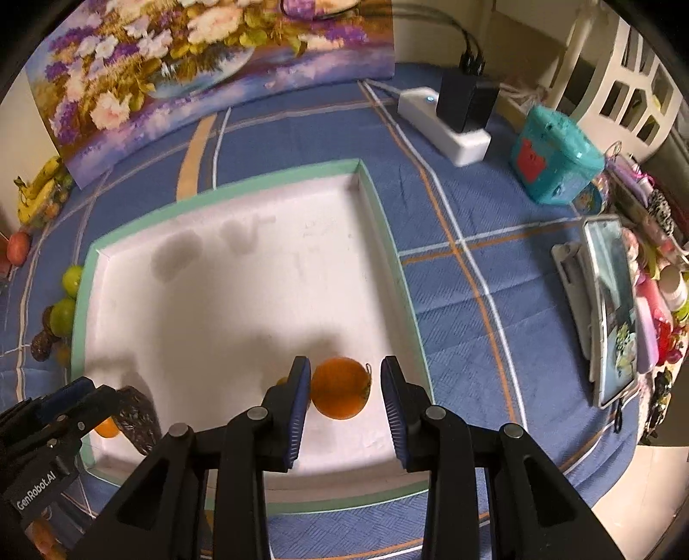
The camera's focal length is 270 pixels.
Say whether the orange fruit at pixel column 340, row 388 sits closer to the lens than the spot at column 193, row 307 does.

yes

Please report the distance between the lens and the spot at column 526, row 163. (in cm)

about 19.5 cm

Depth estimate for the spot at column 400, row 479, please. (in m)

about 0.131 m

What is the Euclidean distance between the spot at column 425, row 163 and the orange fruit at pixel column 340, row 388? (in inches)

about 8.3 in

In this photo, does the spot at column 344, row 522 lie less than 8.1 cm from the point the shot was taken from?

no

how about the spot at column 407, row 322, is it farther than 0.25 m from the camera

no

